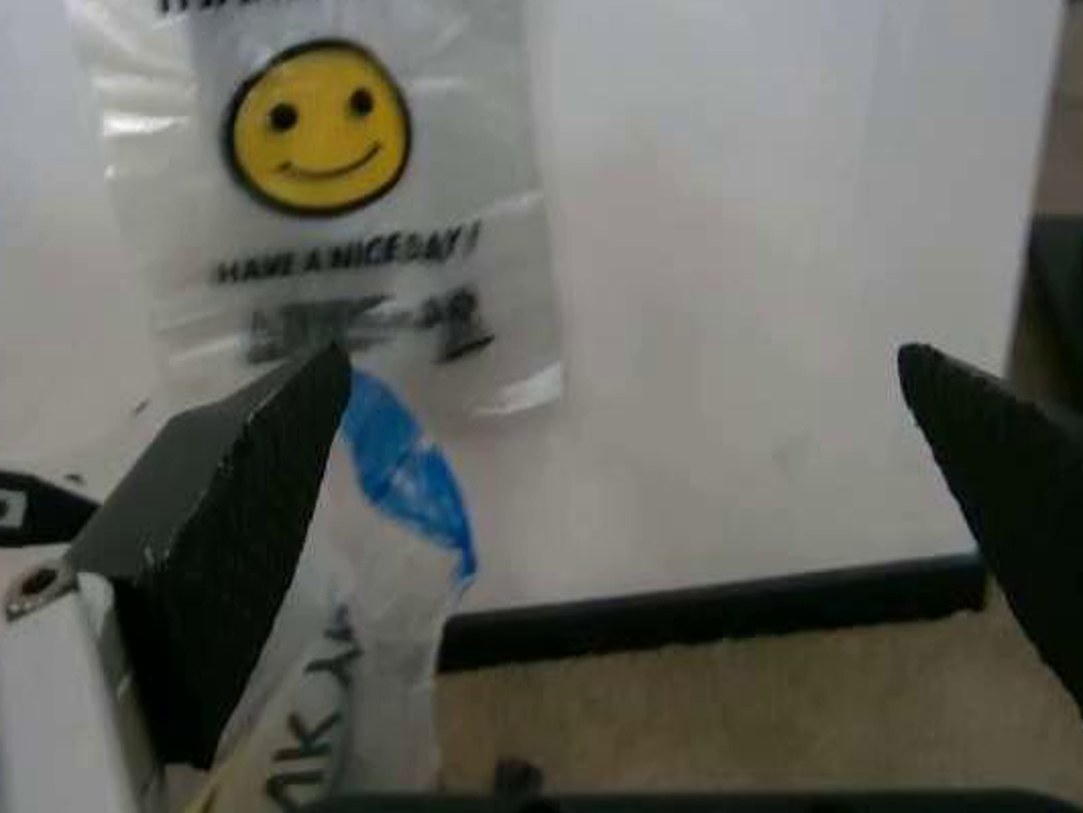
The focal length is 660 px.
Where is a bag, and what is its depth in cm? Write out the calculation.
Location: (300, 23)
Edges: (106, 154), (527, 110)
Size in the image = sqrt((527 - 106)**2 + (154 - 110)**2) = 423 px
True size ~ 29.3 cm
Depth = focal length * true size / size in the image = 660 * 29.3 / 423 = 45.7 cm
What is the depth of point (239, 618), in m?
0.083
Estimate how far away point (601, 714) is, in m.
0.598
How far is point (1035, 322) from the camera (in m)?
0.878
